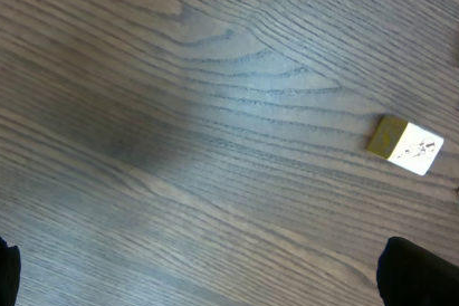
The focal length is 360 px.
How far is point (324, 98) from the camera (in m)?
0.27
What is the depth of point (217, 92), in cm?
26.8
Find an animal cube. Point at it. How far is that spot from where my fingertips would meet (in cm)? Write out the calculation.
Where the fingertips would meet: pixel (182, 257), depth ≈ 9.5 cm
Animal cube: pixel (403, 143), depth ≈ 25.0 cm
Forward = object depth − fingertip depth = 25.0 − 9.5 = 15.5 cm
Right of the fingertips ≈ 15.2 cm
Down from the fingertips ≈ -2.4 cm
Straight-line distance = √(forward² + right² + down²) = √(15.5² + 15.2² + (-2.4)²) = 21.8 cm
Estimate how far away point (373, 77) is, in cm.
27.2
